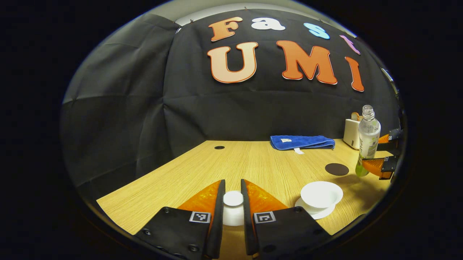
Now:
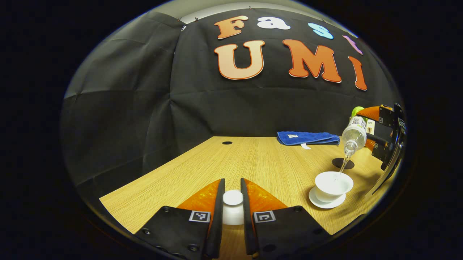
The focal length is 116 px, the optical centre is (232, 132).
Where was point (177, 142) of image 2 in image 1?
[171, 146]
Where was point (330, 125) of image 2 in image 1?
[325, 128]
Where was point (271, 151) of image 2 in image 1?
[263, 157]
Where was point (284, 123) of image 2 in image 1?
[278, 127]
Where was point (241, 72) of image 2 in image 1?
[233, 75]
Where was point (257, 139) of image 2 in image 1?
[250, 143]
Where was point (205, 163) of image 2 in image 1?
[195, 169]
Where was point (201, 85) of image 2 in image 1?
[194, 88]
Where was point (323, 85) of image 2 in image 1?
[318, 87]
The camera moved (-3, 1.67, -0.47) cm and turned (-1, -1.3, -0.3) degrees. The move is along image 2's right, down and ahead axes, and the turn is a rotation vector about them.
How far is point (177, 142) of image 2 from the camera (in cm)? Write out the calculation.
Same point in image 1: (171, 146)
Lens distortion: too large to triangulate
Depth ~ 72.6 cm
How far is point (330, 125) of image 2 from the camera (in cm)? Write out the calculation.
Same point in image 1: (325, 128)
Lens distortion: too large to triangulate
Depth ~ 54.9 cm
